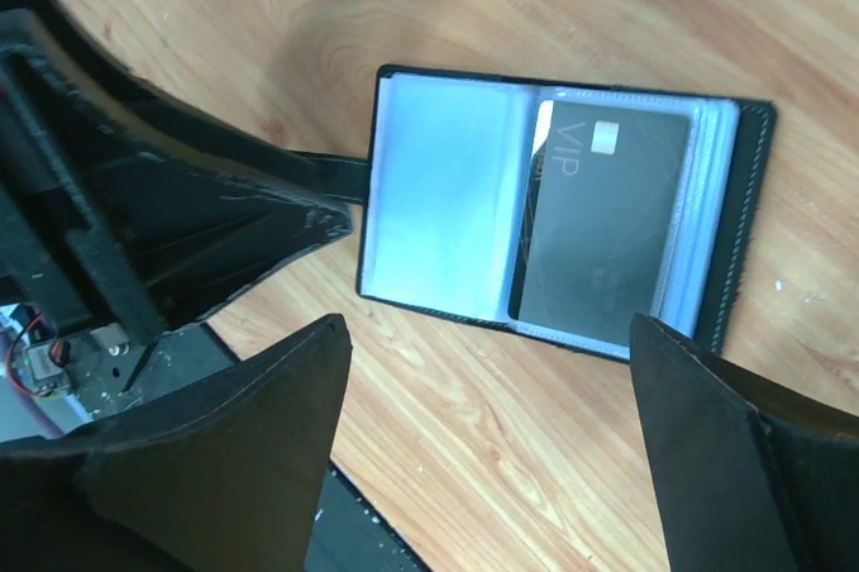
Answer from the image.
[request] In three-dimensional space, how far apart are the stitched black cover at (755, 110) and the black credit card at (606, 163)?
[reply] 5.2 centimetres
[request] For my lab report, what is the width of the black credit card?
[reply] 5.4 centimetres
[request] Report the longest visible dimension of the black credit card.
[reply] 8.5 centimetres
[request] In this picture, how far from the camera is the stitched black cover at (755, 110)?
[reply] 18.3 centimetres
